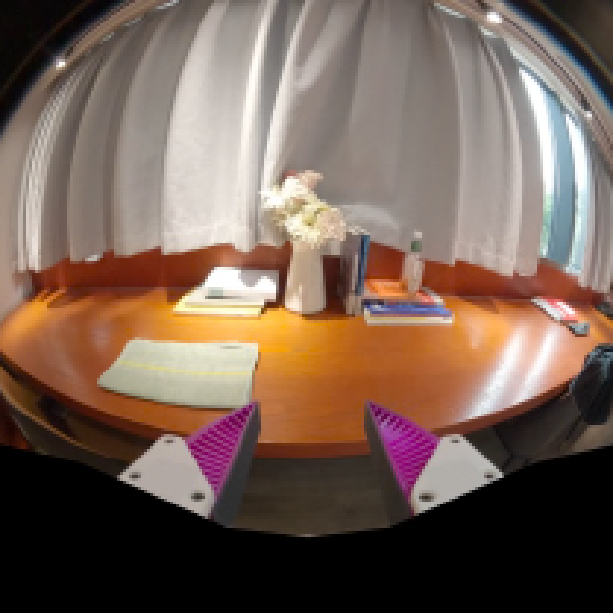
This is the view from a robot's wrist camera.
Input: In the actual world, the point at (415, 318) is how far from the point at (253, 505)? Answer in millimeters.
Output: 982
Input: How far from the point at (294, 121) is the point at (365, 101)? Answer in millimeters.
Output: 283
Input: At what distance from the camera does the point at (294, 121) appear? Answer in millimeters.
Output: 553
